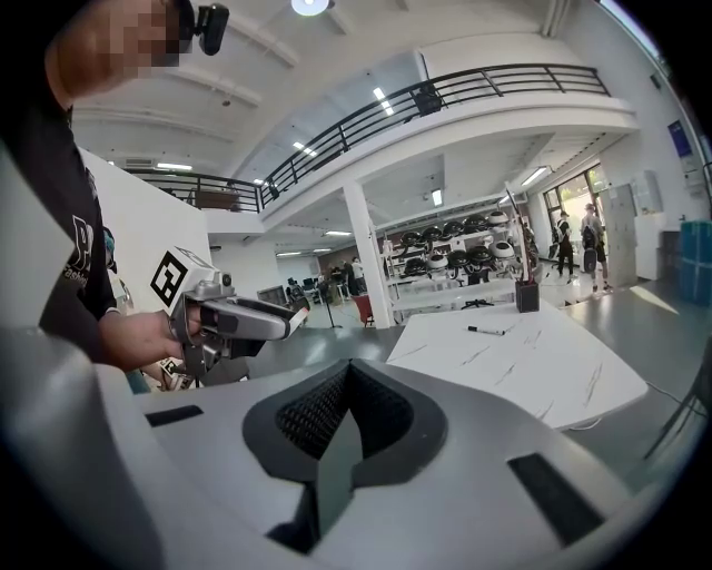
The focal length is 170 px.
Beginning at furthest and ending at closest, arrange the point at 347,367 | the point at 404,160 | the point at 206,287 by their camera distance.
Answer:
the point at 404,160 > the point at 206,287 > the point at 347,367

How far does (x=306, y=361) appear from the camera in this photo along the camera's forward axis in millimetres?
2318

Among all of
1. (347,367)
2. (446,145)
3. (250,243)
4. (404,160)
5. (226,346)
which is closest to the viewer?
(347,367)

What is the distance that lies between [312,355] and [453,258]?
2565 mm

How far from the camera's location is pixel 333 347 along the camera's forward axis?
100.99 inches

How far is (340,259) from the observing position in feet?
18.19

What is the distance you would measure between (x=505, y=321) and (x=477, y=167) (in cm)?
400.4

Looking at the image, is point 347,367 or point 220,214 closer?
point 347,367

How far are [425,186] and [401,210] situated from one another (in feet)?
3.74

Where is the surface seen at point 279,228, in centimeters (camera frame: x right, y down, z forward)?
(-192.4, -132.7, 403.8)

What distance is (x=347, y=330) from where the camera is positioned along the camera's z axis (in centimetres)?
322.3

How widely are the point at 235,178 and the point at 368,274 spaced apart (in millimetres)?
5828

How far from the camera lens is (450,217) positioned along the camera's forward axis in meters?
2.40

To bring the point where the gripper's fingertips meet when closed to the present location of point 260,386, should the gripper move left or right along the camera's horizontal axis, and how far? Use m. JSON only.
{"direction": "left", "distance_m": 0.037}

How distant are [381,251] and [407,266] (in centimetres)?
49.9

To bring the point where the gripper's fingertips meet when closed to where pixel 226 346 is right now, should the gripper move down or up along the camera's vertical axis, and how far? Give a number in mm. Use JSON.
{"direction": "down", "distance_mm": 43}

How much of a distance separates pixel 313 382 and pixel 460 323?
0.79 meters

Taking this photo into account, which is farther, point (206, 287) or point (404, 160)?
point (404, 160)

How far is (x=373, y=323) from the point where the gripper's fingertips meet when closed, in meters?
3.18

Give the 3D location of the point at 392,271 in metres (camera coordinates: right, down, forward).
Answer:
(0.618, -0.149, 2.709)

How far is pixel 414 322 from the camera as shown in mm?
836

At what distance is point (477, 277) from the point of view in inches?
105.94

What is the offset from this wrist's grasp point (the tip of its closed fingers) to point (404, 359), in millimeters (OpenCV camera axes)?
(181, 222, 436)

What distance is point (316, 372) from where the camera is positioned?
0.09 meters

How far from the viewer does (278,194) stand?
3605 mm

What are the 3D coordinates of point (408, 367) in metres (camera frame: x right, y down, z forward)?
(0.174, 0.280, 0.487)

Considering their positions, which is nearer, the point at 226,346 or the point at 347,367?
the point at 347,367
